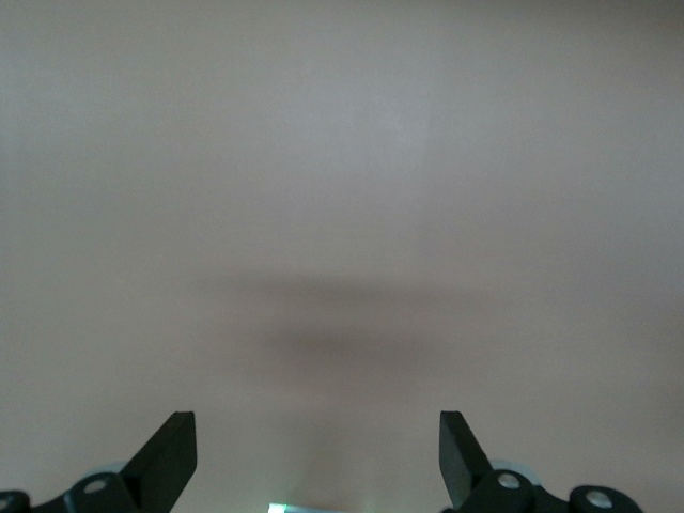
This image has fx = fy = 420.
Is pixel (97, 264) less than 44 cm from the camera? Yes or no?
No.

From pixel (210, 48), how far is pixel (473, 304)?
54.0 cm.

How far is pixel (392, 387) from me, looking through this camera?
66.7 cm.

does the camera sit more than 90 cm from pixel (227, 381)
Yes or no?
No.

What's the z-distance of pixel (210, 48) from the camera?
58.7 cm.

